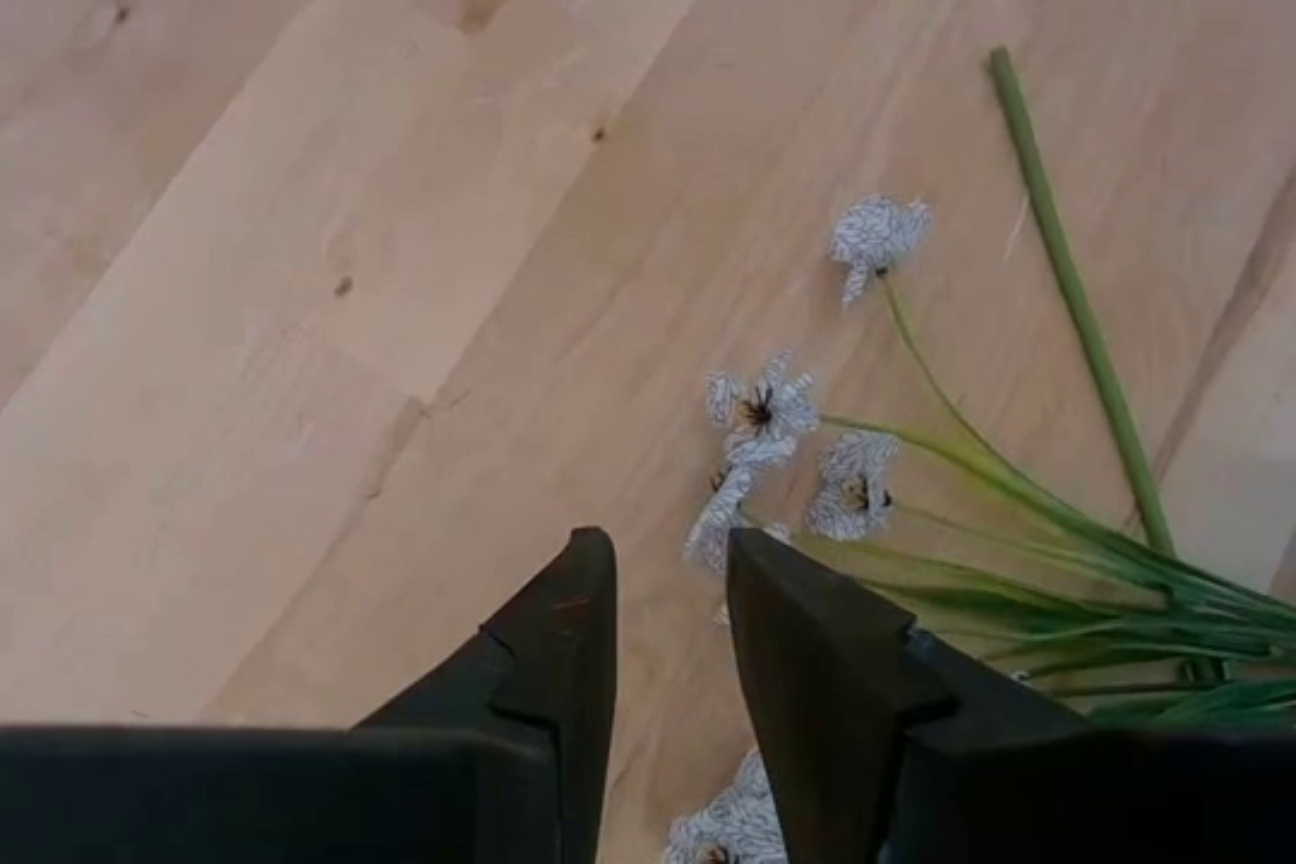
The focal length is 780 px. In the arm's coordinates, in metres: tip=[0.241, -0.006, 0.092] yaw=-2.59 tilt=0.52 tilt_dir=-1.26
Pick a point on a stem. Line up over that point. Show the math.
Stem: pixel (1047, 214)
Where the gripper would land: (583, 569)
Gap right in the image ~ 0.140 m
Gap up in the image ~ 0.106 m
Image right, in the arm's axes = (cos(yaw), sin(yaw)) = (cos(-2.59), sin(-2.59)) = (-0.852, -0.524)
Image up, in the arm's axes = (-sin(yaw), cos(yaw)) = (0.524, -0.852)
Move = gap right * image right + gap up * image up = 0.140 * (-0.852, -0.524) + 0.106 * (0.524, -0.852) = (-0.064, -0.164) m
Target = tip + move = (0.241, -0.006) + (-0.064, -0.164) = (0.177, -0.170) m
Length of the move = sqrt((-0.064)**2 + (-0.164)**2) = 0.176 m
Lined up before moving (within 0.02 m)? 0.176 >= 0.02, so no
